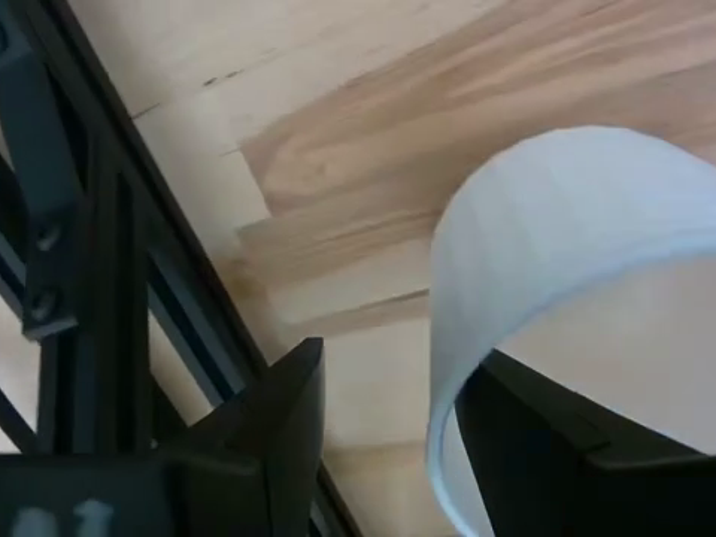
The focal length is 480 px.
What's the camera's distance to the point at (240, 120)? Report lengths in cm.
16.3 cm.
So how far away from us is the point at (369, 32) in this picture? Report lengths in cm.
14.5 cm.
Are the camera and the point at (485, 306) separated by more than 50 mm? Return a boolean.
True
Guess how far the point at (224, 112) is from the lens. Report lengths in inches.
6.4 in.
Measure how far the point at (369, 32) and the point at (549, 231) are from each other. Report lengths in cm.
9.2 cm.
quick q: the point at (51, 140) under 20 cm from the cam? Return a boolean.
True
